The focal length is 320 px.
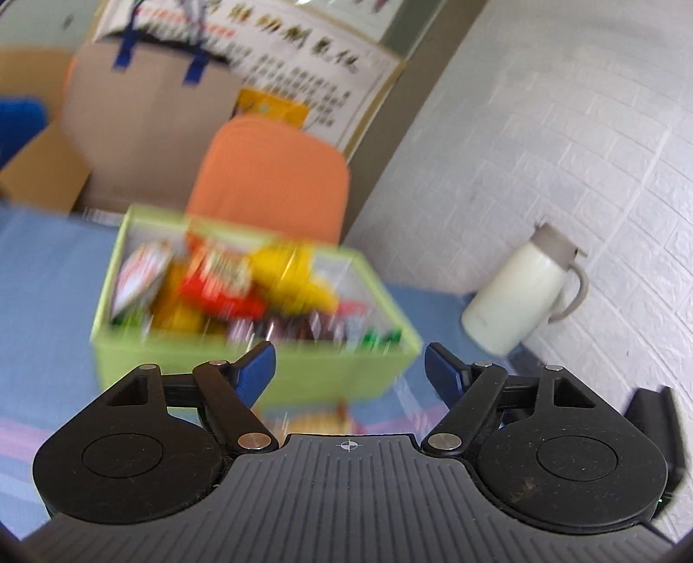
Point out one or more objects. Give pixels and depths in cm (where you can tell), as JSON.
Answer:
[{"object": "cardboard box", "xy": [49, 170]}, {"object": "light-green storage box", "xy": [182, 360], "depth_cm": 18.7}, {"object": "white thermos jug", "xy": [520, 295], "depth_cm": 52.4}]

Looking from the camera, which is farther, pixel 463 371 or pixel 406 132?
pixel 406 132

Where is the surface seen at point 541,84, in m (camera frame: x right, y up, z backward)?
(0.497, 0.499, -0.641)

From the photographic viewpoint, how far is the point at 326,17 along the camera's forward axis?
0.731 m

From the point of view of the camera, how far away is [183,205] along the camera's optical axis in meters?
0.710

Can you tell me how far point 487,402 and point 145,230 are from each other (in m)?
0.320

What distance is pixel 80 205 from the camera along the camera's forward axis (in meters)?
0.541

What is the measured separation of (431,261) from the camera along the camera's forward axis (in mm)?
894

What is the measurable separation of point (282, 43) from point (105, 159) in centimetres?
58.4

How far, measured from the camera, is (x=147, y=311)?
0.216 meters

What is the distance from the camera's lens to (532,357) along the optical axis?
22.92 inches

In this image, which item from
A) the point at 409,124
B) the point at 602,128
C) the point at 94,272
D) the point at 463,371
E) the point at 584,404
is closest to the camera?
the point at 584,404

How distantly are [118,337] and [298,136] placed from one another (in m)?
0.619

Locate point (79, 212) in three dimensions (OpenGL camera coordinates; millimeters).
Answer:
(-632, 137, -533)

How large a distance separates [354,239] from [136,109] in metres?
0.886

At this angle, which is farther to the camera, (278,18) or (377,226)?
(377,226)

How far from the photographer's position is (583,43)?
51.7 cm

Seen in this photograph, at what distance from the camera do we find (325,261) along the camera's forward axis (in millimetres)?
399
